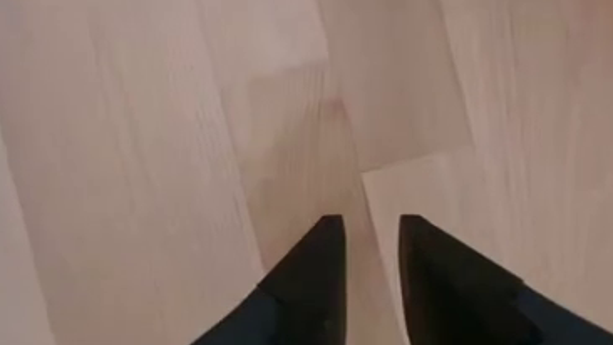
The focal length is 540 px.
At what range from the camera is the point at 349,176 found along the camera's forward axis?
223 millimetres

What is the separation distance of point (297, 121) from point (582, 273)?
132 mm

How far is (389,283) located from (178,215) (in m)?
0.092

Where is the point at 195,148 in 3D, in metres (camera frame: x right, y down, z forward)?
(-0.046, -0.010, 0.227)

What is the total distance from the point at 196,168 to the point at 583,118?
6.31 inches

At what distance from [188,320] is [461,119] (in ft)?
0.461

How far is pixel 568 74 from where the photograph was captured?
0.706 feet

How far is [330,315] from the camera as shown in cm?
6.9

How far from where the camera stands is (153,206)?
0.229m

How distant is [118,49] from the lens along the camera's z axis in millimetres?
228

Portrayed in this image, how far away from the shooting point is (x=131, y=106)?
0.228m

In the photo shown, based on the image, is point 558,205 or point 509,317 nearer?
point 509,317

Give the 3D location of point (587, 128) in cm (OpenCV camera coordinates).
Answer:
(11.5, -1.8, 21.6)

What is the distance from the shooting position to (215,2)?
0.735ft

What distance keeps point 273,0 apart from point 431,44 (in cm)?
6.7

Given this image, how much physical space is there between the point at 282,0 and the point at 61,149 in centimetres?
11.2

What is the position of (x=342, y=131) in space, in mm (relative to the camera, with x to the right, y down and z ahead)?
(15, -17, 223)

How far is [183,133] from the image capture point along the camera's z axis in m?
0.227

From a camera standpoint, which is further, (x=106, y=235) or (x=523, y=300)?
(x=106, y=235)

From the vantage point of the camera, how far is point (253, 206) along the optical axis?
0.744 feet
